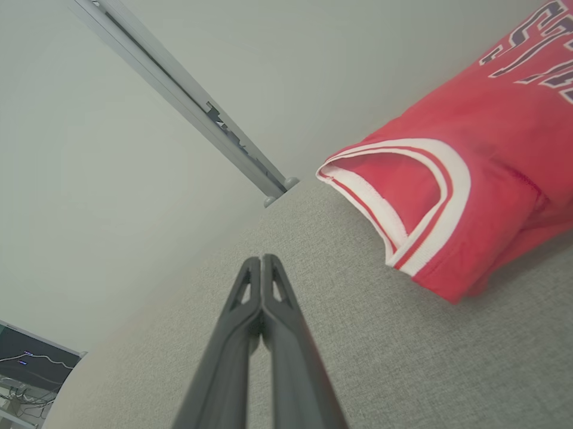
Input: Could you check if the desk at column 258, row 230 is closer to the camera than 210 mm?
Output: no
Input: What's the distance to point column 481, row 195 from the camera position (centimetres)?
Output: Looks like 16.7 cm.
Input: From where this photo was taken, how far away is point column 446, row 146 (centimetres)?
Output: About 20.5 cm.
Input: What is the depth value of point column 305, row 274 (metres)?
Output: About 0.286 m from the camera.
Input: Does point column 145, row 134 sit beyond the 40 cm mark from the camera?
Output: yes
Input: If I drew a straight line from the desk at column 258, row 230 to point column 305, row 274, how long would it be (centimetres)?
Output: About 14.6 cm apart.
